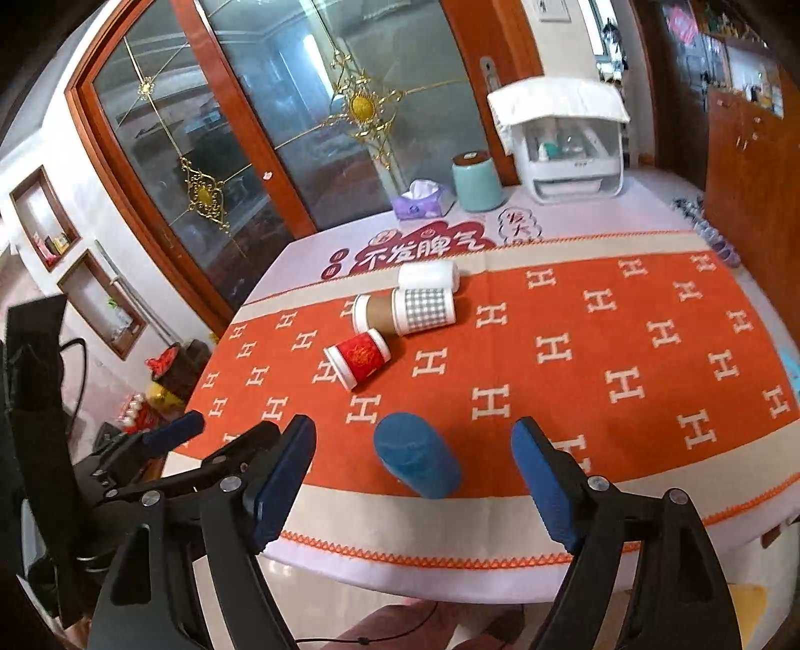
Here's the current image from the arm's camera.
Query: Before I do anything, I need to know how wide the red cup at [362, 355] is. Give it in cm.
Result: Approximately 8.4 centimetres.
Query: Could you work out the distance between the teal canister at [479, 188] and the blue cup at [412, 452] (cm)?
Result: Approximately 64.0 centimetres.
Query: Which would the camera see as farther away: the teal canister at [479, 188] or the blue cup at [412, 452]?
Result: The teal canister.
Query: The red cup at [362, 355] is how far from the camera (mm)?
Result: Approximately 434 millimetres.
